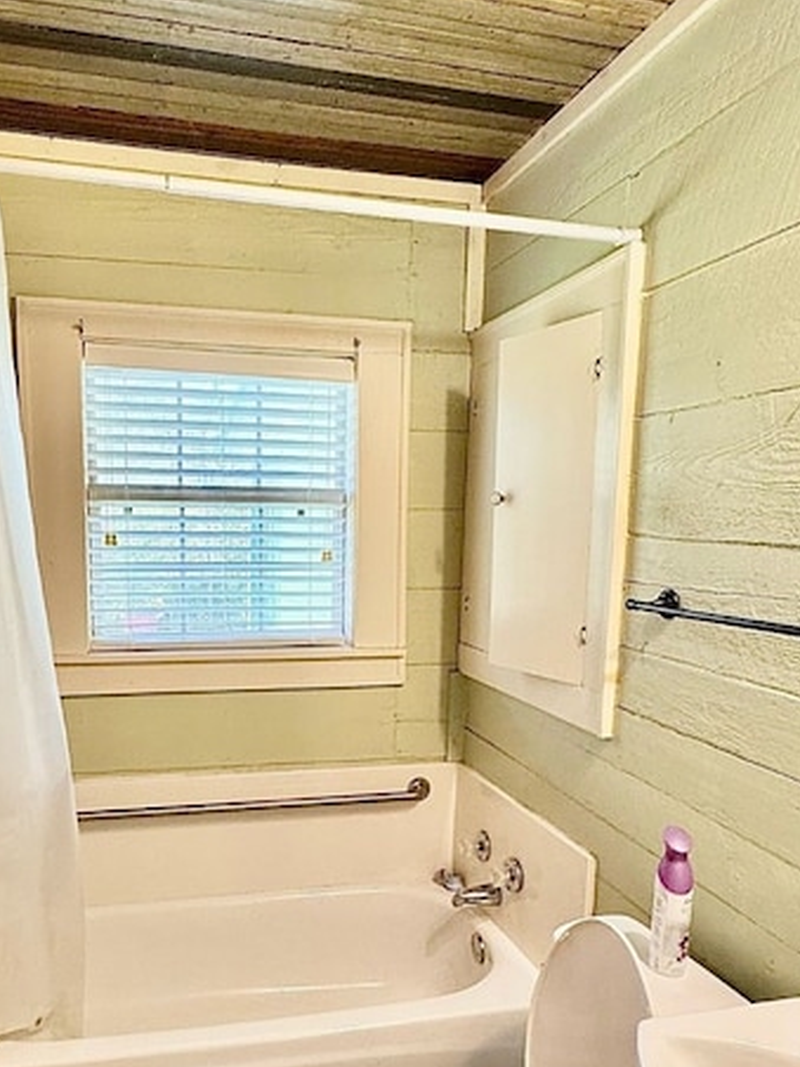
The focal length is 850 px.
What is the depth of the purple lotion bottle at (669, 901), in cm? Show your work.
Edge pixels: (680, 829), (666, 975)
Actual span: about 23.8 cm
Apparent span = sqrt((680 - 666)^2 + (975 - 829)^2) = 147 px
Distance from the camera = focal length * actual span / apparent span = 850 * 23.8 / 147 = 137.6 cm
